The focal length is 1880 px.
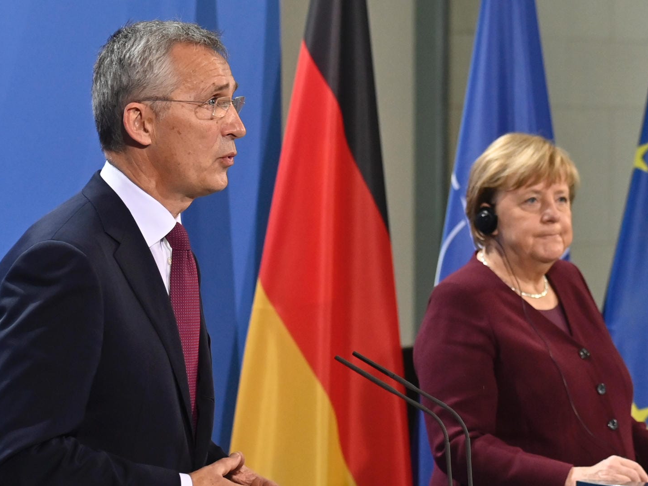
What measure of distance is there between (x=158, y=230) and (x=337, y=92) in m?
2.15

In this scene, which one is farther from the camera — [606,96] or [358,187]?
[606,96]

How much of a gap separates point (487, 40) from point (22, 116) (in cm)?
233

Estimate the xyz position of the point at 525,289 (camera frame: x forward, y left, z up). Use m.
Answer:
(4.56, -0.49, -0.11)

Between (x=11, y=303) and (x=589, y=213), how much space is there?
5.59 m

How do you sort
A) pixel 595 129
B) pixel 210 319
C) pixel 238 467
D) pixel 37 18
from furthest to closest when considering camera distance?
pixel 595 129
pixel 210 319
pixel 37 18
pixel 238 467

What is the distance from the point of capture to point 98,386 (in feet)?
8.89

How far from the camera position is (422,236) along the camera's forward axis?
7.47m

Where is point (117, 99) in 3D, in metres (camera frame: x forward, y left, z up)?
(3.02, 0.33, 0.23)

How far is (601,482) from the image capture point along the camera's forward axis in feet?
11.3

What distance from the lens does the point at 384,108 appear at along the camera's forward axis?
7228mm

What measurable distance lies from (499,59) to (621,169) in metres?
2.30

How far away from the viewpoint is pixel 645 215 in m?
6.25

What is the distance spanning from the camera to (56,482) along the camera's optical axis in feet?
8.30

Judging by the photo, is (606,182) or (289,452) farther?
(606,182)

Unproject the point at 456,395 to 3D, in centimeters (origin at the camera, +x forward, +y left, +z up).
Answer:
(409, -29, -33)

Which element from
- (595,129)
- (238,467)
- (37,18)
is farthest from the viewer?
(595,129)

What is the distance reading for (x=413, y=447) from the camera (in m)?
5.81

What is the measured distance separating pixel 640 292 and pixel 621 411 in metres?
1.80

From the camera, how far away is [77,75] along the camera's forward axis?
4.10 meters

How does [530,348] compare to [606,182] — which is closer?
[530,348]

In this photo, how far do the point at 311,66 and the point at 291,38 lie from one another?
1.35 m

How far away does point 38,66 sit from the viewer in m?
3.94
